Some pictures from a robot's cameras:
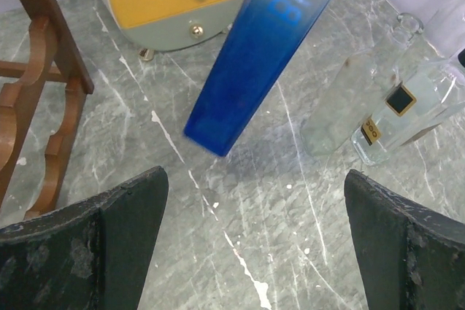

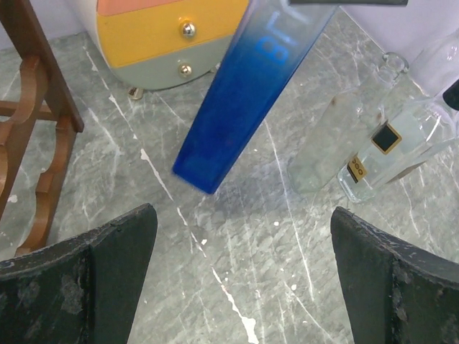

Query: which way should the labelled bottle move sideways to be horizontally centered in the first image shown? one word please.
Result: Left
